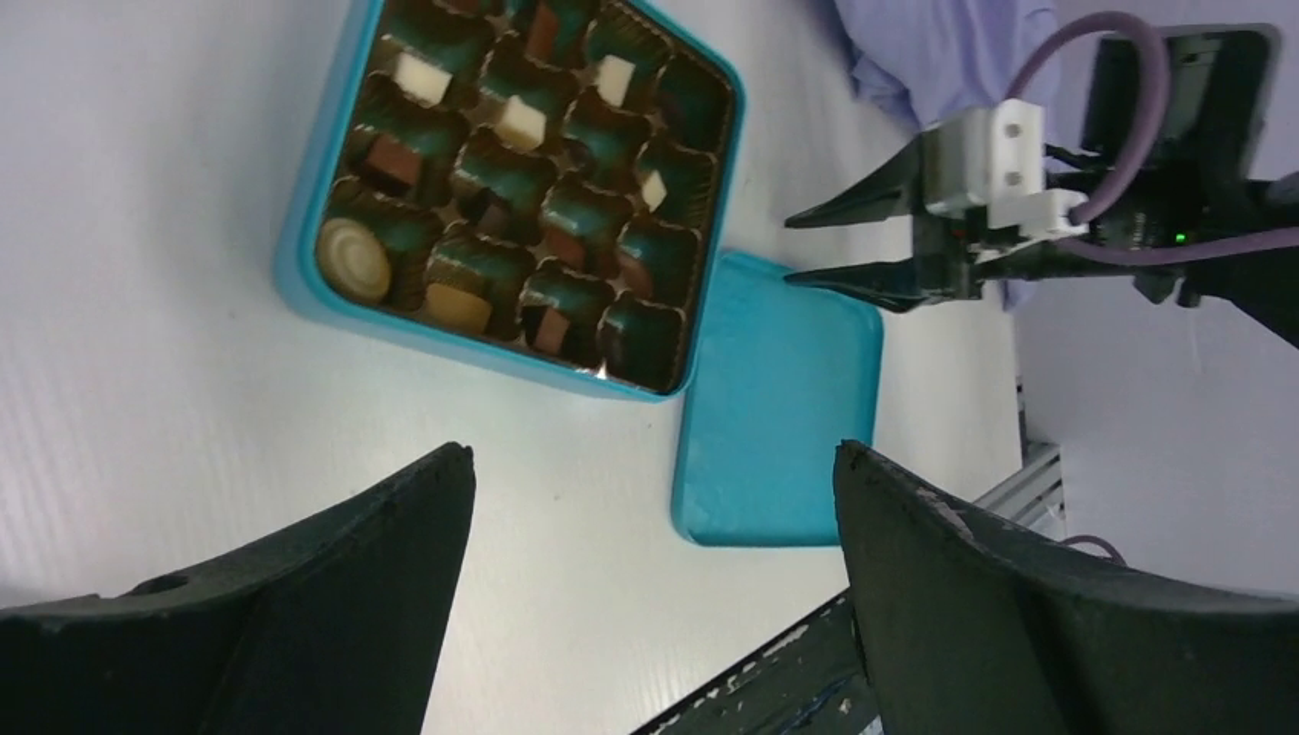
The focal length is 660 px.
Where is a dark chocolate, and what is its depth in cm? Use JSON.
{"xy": [394, 161], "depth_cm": 25.9}
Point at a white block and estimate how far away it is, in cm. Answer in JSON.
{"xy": [426, 83], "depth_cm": 26.5}
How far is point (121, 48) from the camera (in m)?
0.24
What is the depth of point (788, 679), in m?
0.46
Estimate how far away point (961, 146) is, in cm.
27.6
